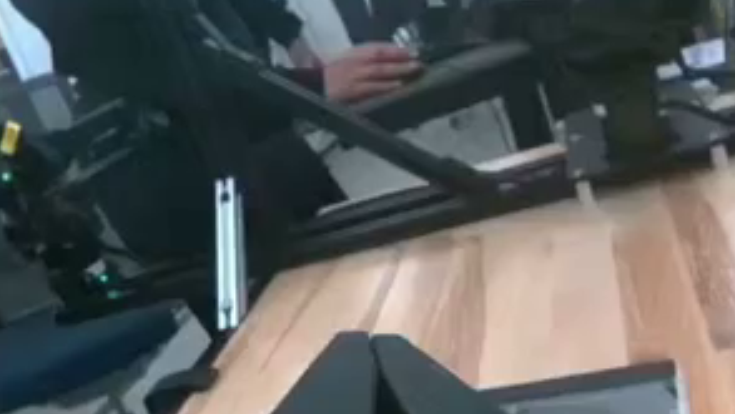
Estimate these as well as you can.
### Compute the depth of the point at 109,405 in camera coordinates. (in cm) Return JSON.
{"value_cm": 265.3}

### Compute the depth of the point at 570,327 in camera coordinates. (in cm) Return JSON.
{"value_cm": 52.1}

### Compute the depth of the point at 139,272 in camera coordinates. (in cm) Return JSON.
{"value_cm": 90.8}

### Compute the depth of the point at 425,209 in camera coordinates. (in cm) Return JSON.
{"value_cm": 78.7}

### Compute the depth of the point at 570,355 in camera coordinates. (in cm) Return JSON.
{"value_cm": 49.2}

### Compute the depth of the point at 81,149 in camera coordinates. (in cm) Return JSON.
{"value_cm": 85.8}

